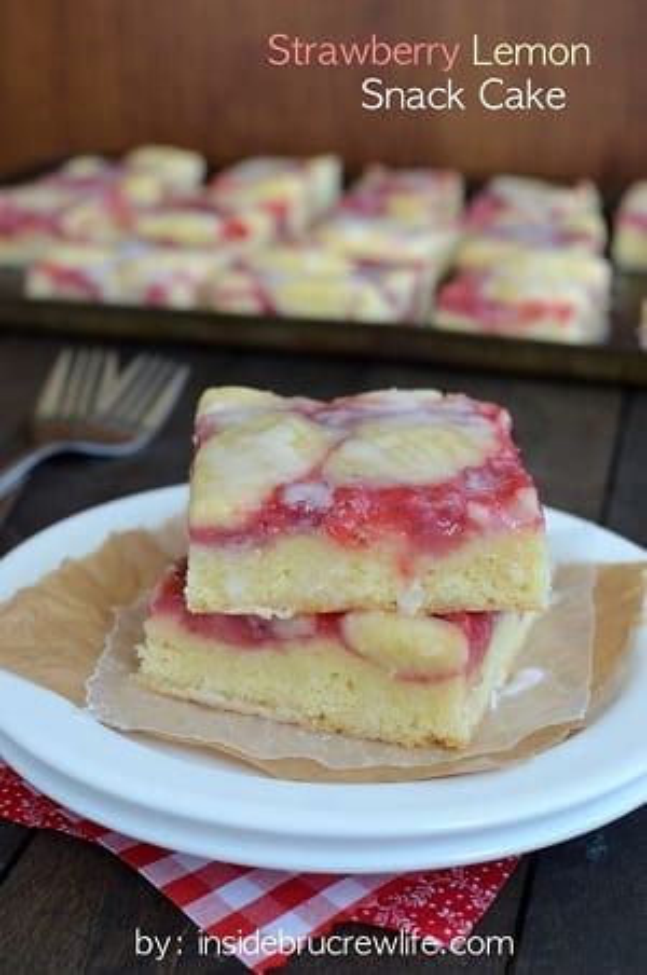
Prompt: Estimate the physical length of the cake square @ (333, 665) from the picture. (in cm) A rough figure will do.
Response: 7cm.

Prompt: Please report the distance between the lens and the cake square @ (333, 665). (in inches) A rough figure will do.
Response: 17in.

